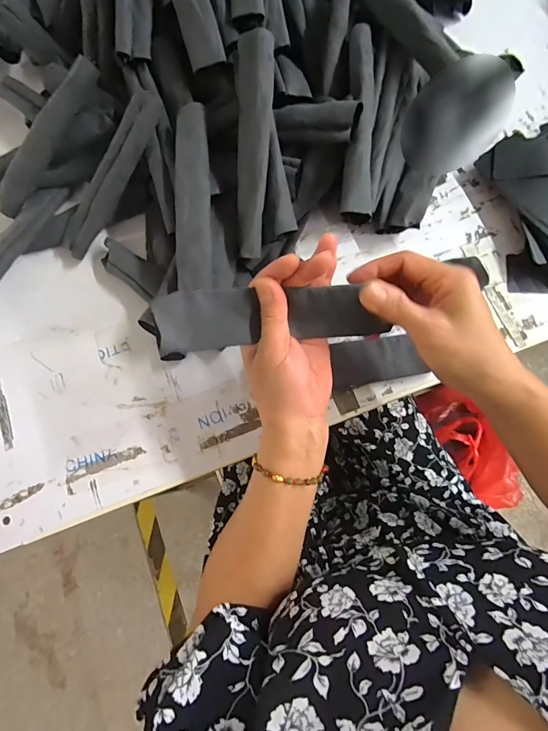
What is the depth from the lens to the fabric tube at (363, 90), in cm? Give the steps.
Edge pixels: (359, 23), (357, 219)
Physical size across the view ≈ 18.3 cm
Apparent size = √((359 − 357)² + (219 − 23)²) = 196 px
Focal length ≈ 380 px
Depth = focal length × physical size ÷ apparent size = 380 × 18.3 ÷ 196 = 35.5 cm
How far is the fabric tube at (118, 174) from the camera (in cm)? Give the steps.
Edge pixels: (152, 95), (74, 257)
Physical size across the view ≈ 19.4 cm
Apparent size = √((152 − 74)² + (257 − 95)²) = 180 px
Depth = focal length × physical size ÷ apparent size = 380 × 19.4 ÷ 180 = 41.0 cm
